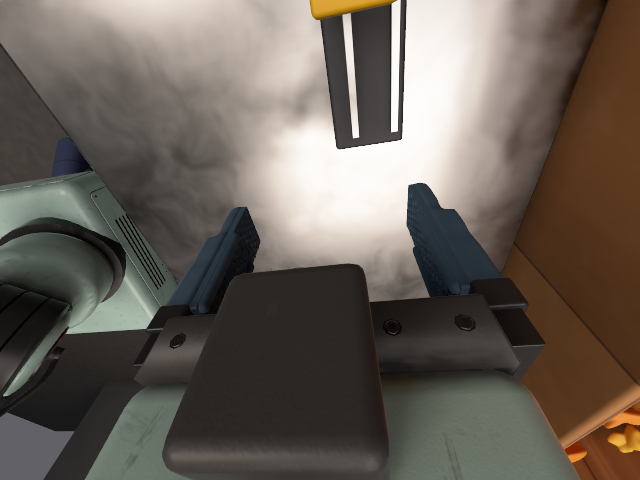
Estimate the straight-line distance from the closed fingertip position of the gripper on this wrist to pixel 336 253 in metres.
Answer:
0.187

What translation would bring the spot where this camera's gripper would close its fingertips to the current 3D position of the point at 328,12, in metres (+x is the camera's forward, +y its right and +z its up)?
(-0.015, 0.000, 0.112)

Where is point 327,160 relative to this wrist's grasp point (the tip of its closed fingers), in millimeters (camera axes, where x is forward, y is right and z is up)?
(104, 3, 66)

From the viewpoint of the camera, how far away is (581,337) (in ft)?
0.753

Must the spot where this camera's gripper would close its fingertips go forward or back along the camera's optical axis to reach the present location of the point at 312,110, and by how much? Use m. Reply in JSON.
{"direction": "forward", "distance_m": 0.075}

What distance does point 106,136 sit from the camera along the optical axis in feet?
0.835

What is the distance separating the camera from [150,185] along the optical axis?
287mm

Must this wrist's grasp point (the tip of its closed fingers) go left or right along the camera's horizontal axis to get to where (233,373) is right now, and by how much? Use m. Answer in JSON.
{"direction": "left", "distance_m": 0.019}

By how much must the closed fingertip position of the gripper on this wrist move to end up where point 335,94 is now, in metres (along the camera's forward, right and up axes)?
(0.051, 0.008, 0.103)

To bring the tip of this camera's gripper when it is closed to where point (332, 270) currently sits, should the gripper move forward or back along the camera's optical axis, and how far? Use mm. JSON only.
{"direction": "back", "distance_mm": 102}

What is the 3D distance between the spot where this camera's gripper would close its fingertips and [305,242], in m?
0.175

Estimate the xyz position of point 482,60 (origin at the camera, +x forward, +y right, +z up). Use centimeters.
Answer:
(20.5, 13.1, 14.4)

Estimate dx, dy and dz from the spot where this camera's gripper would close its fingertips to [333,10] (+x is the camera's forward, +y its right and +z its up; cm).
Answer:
(-1.5, 0.3, 11.3)

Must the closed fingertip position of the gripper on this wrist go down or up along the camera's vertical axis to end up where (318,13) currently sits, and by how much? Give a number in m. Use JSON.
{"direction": "up", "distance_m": 0.112}

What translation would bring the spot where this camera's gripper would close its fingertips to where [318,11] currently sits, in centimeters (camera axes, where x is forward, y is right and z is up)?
(-1.5, -0.6, 11.2)

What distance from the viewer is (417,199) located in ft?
0.423

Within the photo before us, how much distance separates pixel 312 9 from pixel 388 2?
0.138 feet

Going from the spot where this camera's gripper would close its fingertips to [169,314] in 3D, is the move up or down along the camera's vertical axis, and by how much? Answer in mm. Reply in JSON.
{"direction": "down", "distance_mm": 43}
